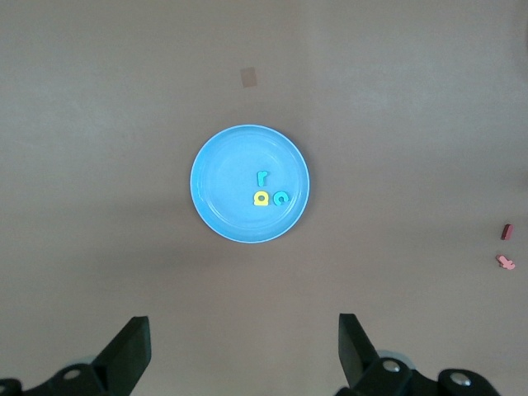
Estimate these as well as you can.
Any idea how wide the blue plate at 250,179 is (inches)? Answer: 8 inches
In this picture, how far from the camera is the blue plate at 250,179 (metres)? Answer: 0.54 metres
